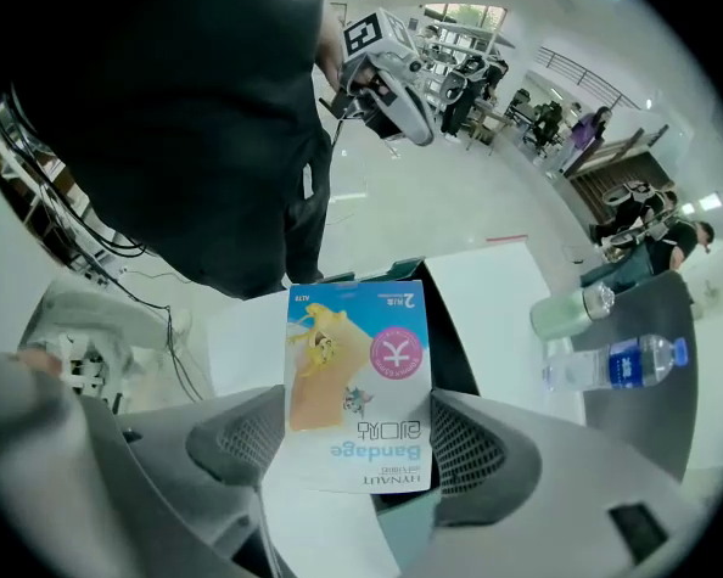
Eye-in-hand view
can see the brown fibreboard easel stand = nope
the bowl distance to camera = can't see any bowl
